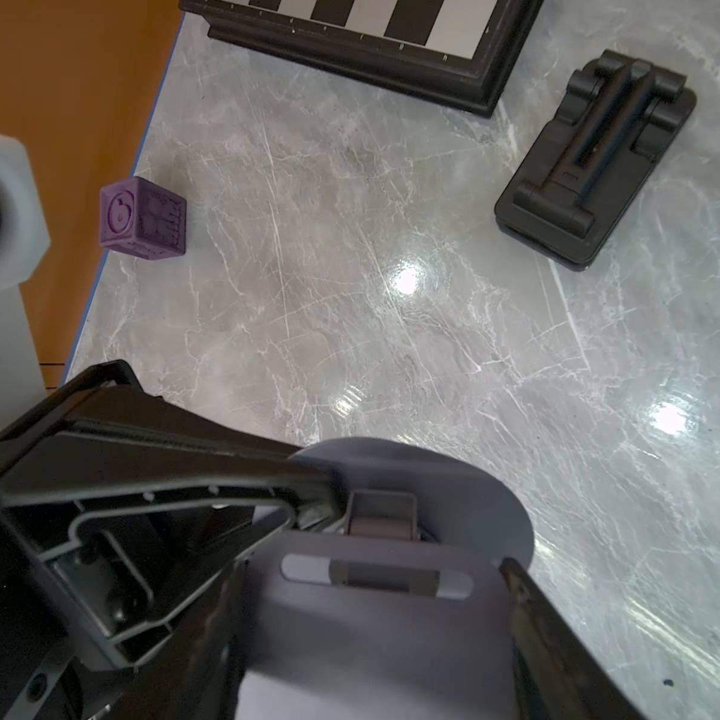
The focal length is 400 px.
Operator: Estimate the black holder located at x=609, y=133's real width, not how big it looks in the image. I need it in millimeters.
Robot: I'd estimate 68 millimeters.
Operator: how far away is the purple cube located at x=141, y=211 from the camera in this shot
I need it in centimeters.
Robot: I'd estimate 37.4 centimeters.
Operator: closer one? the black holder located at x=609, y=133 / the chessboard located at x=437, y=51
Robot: The black holder.
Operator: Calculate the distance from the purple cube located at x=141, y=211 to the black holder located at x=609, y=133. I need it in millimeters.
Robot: ~379 millimeters
